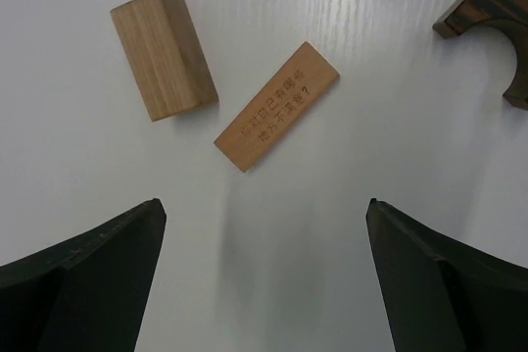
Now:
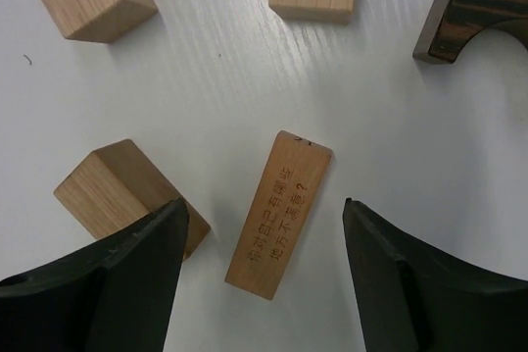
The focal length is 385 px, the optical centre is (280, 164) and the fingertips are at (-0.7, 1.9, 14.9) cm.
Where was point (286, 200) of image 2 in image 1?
[290, 96]
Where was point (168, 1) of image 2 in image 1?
out of view
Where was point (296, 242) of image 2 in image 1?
[282, 133]
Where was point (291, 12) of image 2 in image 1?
out of view
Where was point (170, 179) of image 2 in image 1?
[203, 47]
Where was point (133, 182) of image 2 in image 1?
[178, 31]
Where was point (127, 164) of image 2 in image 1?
[178, 16]
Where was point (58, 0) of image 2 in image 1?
out of view
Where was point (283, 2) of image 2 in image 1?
out of view
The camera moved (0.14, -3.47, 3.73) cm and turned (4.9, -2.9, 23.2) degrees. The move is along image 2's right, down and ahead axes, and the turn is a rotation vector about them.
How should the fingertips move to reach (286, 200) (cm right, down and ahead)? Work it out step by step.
Match in image 1: (290, 96)
Lens distortion: small
With the camera's turn undone = (290, 96) rotated by (-4.9, 2.9, -23.2) degrees = (288, 126)
Disparity in y = 126 - 200 = -74 px
Pixels from centre = 126 - 164 = -38 px
Depth = (focal length · move down - pixels from centre · move ahead) / disparity = (385 · (-3.47) - (-38) · 3.73) / (-74) = (-1335.95 - (-141.74)) / (-74) = -1194.21 / (-74) = 16.1 cm
Right of the camera = (x - centre x) · depth / focal length = (286 - 280) · 16.1 / 385 = 0.3 cm
Down from the camera = (y - centre y) · depth / focal length = (200 - 164) · 16.1 / 385 = 1.5 cm
From the fingertips = (right, down, depth) - fingertips = (0.3, 1.5, 16.1) - (-0.7, 1.9, 14.9) = (1.0, -0.4, 1.2) cm
Would closing now pinch that exact spot? maybe
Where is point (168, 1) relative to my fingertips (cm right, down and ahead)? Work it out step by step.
Match in image 1: out of view, so can't triangulate
Estimated depth ≈ 16.5 cm
Right of the camera = (x - centre x) · depth / focal length = (168 - 280) · 16.5 / 385 = -4.8 cm
Down from the camera = (y - centre y) · depth / focal length = (1 - 164) · 16.5 / 385 = -7.0 cm
From the fingertips = (right, down, depth) - fingertips = (-4.8, -7.0, 16.5) - (-0.7, 1.9, 14.9) = (-4.1, -8.9, 1.6) cm
Would closing now pinch that exact spot? no
